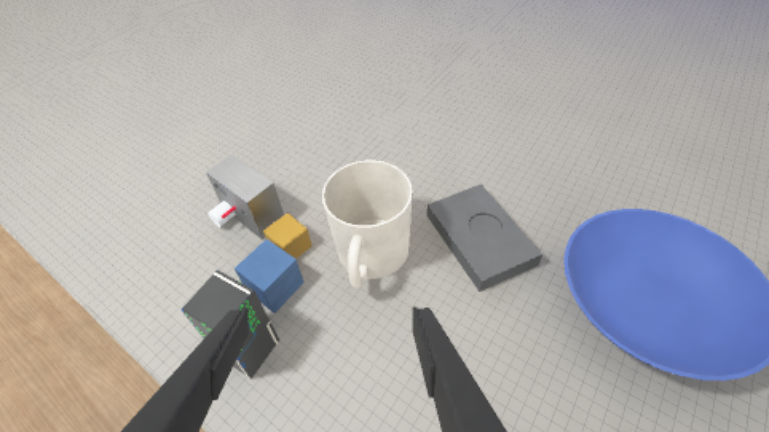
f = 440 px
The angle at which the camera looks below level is 51°.
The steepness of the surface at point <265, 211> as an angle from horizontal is 90°.
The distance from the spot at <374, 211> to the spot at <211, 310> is 19.4 centimetres.
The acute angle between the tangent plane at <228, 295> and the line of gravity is 90°.
